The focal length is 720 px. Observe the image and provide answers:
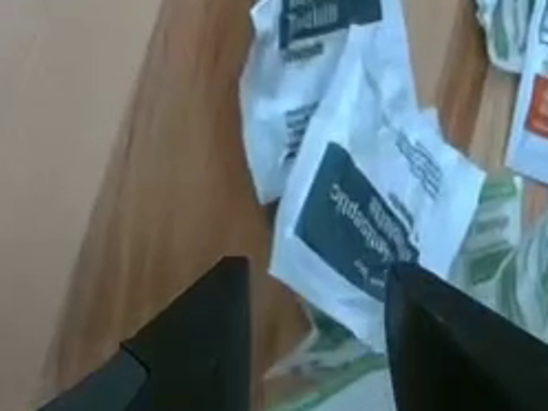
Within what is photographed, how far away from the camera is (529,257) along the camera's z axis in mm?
181

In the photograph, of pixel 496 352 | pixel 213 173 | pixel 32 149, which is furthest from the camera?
pixel 213 173

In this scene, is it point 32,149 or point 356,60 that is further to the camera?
point 356,60

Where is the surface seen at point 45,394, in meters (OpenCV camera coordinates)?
(-0.033, 0.027, 0.103)

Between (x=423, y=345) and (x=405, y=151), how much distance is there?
0.065 metres

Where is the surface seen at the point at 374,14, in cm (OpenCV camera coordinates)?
(2.0, -3.8, 14.1)

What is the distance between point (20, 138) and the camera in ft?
0.323

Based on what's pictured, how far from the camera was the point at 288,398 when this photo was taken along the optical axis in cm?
13.2

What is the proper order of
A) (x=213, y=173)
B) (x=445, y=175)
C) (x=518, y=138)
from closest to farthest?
(x=213, y=173) < (x=445, y=175) < (x=518, y=138)

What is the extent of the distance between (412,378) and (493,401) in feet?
0.075

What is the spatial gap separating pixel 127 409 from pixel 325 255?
0.069 meters

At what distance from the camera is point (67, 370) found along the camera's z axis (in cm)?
10.5

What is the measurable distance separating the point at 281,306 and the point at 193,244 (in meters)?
0.022

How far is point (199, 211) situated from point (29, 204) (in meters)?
0.029

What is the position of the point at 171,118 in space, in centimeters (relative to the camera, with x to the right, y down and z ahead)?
(-1.6, -1.4, 11.4)

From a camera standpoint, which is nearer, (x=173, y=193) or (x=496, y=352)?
(x=496, y=352)

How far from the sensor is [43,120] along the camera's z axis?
101 mm

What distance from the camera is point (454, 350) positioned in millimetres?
79

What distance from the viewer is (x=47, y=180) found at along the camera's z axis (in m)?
0.101

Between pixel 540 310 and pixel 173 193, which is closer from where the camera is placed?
pixel 173 193

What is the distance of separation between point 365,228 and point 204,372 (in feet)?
0.232

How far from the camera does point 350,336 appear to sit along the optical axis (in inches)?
5.49

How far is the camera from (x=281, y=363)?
0.130 meters
